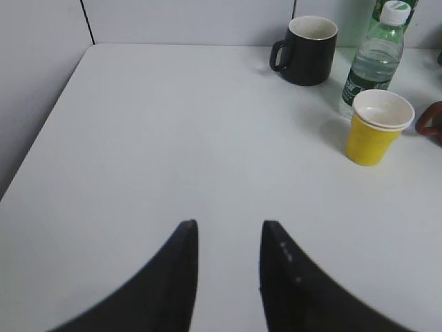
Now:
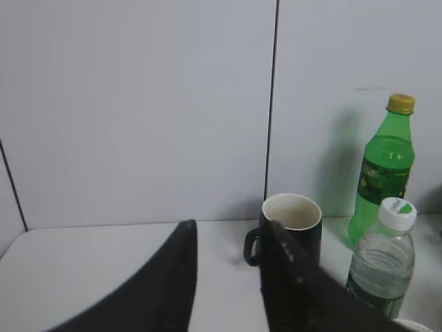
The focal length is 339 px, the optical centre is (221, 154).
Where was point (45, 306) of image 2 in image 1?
[121, 90]
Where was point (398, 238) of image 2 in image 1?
[392, 33]
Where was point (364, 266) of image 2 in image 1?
[363, 58]
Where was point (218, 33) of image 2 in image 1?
out of view
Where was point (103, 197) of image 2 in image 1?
[154, 16]
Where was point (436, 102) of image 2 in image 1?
out of view
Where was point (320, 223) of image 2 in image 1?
[334, 37]
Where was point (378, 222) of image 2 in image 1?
[380, 20]
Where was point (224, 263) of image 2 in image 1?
[252, 73]
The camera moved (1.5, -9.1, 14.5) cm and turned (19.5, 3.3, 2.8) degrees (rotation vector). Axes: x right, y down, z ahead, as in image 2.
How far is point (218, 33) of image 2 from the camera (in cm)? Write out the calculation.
Match in image 1: out of view, so can't triangulate
Depth by eye ~ 44.7 cm
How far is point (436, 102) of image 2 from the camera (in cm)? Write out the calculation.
Match in image 1: out of view, so can't triangulate
Depth by eye ~ 51.3 cm
